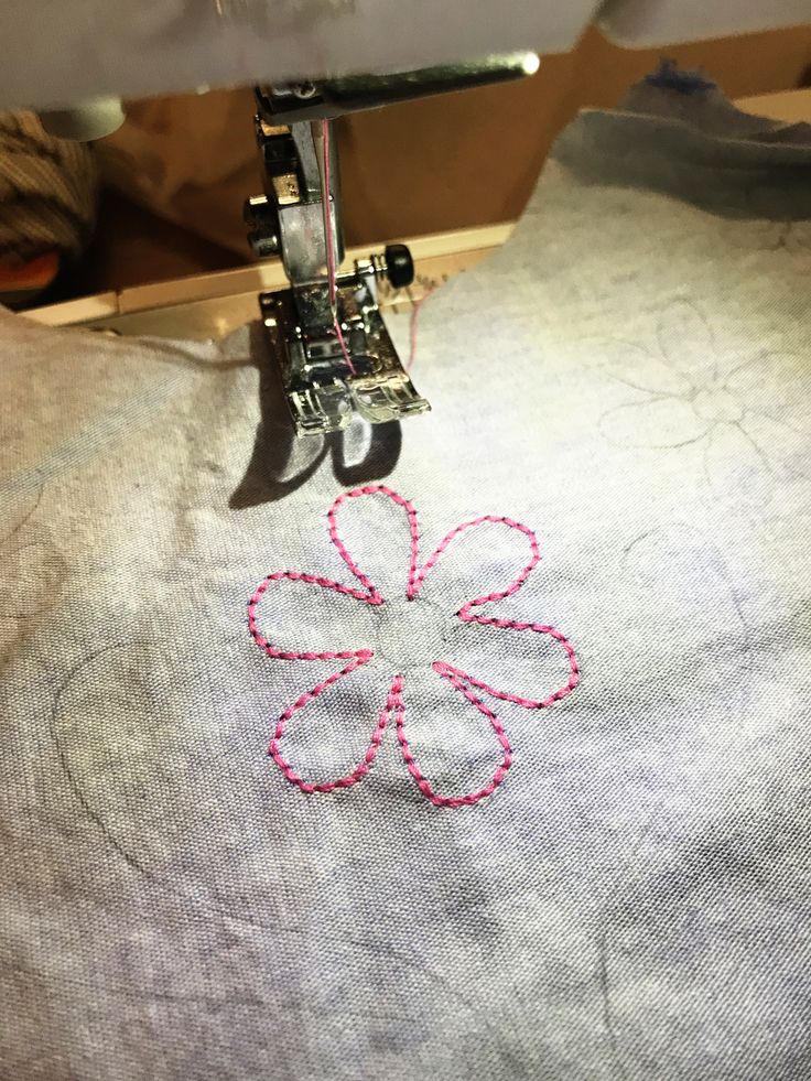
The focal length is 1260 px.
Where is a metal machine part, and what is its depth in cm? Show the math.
Location: (311, 248)
Edge pixels: (321, 433), (350, 79)
Apparent size = √((350 − 321)² + (433 − 79)²) = 355 px
Actual size ≈ 6.0 cm
Distance = focal length × actual size / apparent size = 1260 × 6.0 / 355 = 21.3 cm
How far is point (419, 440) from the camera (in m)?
0.225
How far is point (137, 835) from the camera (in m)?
0.184
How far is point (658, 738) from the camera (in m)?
0.193
